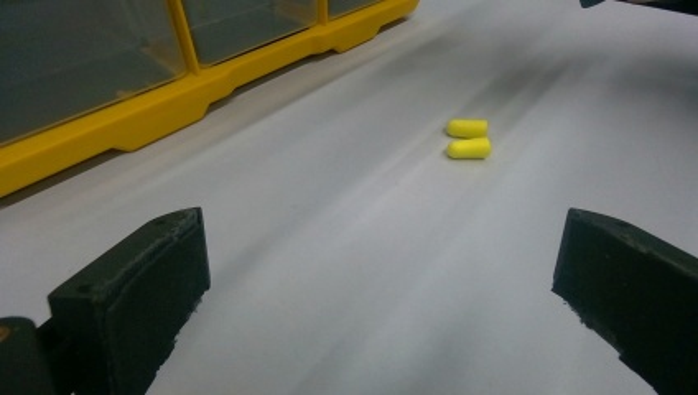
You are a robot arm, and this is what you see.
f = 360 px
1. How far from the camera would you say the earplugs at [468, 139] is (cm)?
Around 23.4 centimeters.
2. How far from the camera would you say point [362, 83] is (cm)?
Around 28.5 centimeters.
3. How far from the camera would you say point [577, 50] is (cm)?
Around 33.9 centimeters.
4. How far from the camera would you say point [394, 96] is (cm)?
Around 27.4 centimeters.
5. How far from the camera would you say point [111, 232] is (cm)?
Around 17.6 centimeters.
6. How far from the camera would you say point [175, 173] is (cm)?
Around 20.7 centimeters.
